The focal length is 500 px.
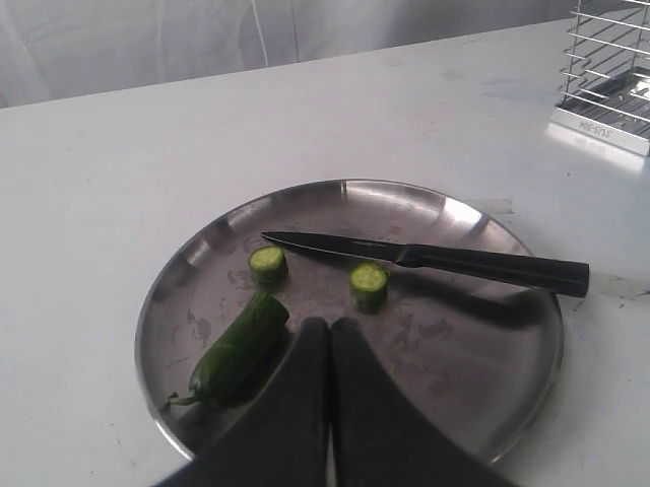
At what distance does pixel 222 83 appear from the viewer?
691 millimetres

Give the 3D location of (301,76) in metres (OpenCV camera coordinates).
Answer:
(-0.030, -0.197, 0.683)

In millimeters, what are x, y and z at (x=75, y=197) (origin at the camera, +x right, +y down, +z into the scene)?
(-232, -22, 472)

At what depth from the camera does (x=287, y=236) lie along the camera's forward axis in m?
0.391

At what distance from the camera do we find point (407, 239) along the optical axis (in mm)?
378

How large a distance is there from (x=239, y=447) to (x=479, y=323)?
0.266m

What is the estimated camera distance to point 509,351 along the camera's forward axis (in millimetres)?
290

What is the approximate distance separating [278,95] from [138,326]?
1.291ft

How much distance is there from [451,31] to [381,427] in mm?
800

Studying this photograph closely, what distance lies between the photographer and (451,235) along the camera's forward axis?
0.374 m

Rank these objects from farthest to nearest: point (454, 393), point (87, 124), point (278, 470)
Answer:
point (87, 124) → point (454, 393) → point (278, 470)

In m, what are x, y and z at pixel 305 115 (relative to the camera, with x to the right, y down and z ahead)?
(-0.021, -0.123, 0.580)

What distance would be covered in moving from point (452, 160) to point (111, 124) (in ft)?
1.329

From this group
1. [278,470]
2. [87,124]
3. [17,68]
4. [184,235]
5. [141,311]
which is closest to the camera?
[278,470]

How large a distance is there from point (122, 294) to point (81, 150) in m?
0.267

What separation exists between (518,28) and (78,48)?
0.647 metres

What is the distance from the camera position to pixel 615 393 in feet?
0.863

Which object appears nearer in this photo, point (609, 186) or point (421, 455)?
point (421, 455)

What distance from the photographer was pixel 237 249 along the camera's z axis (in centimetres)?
38.9

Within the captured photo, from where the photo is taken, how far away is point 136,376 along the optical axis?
0.295 metres

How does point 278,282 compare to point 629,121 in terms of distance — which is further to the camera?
point 629,121

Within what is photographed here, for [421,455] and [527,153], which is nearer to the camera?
[421,455]

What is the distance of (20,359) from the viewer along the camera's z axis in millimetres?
317
